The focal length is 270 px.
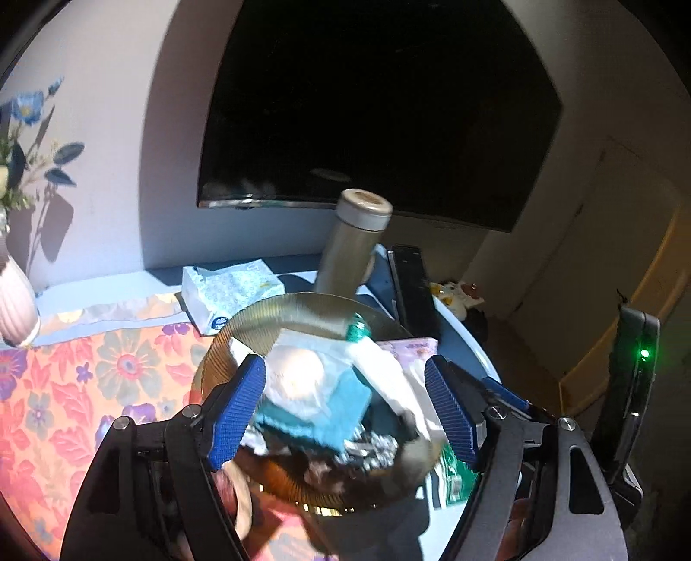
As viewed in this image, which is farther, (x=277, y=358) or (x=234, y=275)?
(x=234, y=275)

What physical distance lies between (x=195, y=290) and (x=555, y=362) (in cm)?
256.6

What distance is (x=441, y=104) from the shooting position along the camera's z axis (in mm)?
336

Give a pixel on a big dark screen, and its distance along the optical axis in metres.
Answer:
[380, 112], 0.303 metres

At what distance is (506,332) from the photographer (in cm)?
202.7

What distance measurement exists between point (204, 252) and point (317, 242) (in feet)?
0.759

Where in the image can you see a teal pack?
(330, 419)

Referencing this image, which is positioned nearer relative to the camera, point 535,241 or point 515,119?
point 515,119

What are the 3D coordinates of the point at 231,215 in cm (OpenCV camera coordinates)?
(-18.4, -12.1, 40.2)

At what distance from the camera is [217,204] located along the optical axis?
0.278 m

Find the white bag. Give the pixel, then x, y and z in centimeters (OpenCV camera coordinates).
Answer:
(302,376), at (-3.2, 6.9, 20.1)

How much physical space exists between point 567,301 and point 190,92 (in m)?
2.496

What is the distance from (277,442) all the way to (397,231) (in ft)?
1.815

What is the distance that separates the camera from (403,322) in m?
0.355

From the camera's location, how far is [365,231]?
32.7cm

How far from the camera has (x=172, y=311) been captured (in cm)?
32.3

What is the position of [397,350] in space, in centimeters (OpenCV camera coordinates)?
(6.8, 7.7, 31.9)

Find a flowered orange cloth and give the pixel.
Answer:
(65,389)

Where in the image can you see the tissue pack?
[229, 289]

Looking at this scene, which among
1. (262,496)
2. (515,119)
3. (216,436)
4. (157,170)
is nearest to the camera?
(216,436)

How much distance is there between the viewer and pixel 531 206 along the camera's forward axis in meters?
1.166

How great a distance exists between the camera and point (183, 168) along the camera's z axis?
30.4 centimetres

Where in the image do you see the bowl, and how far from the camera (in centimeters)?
(255, 315), 29.9 centimeters
